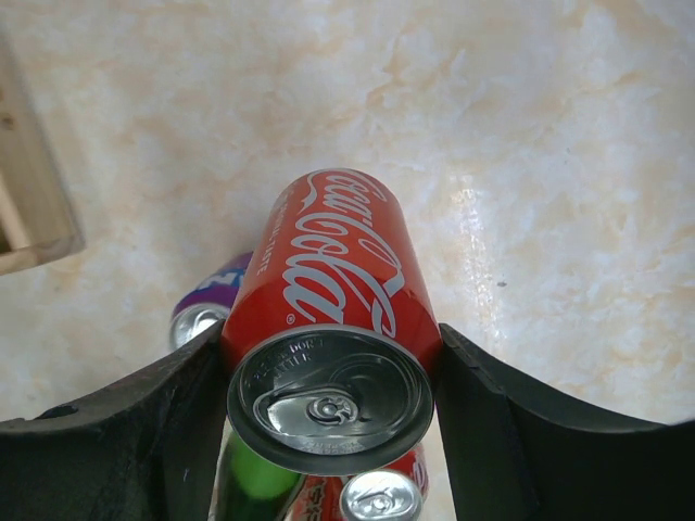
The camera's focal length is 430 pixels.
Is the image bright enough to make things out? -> Yes, the scene is lit well enough to see the objects clearly.
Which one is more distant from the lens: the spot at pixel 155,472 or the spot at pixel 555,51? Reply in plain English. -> From the camera's viewpoint, the farther of the spot at pixel 155,472 and the spot at pixel 555,51 is the spot at pixel 555,51.
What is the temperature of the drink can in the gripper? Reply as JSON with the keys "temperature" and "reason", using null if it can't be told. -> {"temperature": null, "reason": "A photo can't show how warm or cold the can is."}
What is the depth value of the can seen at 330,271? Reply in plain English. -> The image puts the can seen at 330,271 at a depth of 10.9 cm.
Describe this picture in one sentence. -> A dark gripper holds a red Coca-Cola can above a pale, marbled surface, with more drink containers below it and part of a wooden object at the left edge.
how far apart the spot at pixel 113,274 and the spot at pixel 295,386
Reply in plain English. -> The direct distance between the spot at pixel 113,274 and the spot at pixel 295,386 works out to 32.9 cm.
